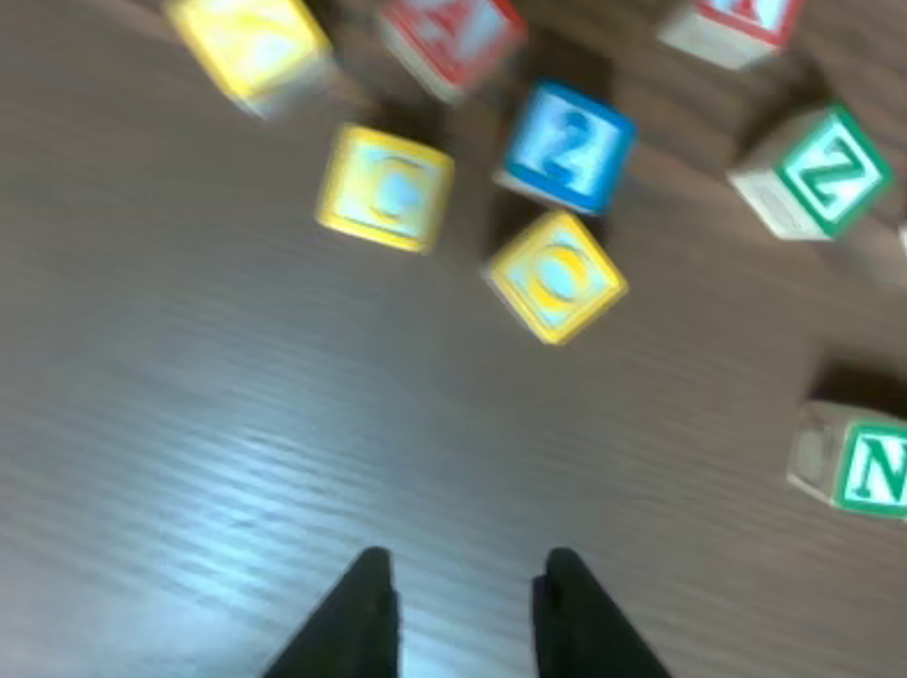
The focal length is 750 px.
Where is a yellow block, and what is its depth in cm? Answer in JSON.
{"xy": [559, 282], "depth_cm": 22.5}
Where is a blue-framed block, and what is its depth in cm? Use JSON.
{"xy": [575, 137], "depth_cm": 21.9}
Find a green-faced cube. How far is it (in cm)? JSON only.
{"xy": [811, 178], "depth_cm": 22.7}
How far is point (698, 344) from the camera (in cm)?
26.2
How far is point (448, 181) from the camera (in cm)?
24.7
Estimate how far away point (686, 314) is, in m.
0.26
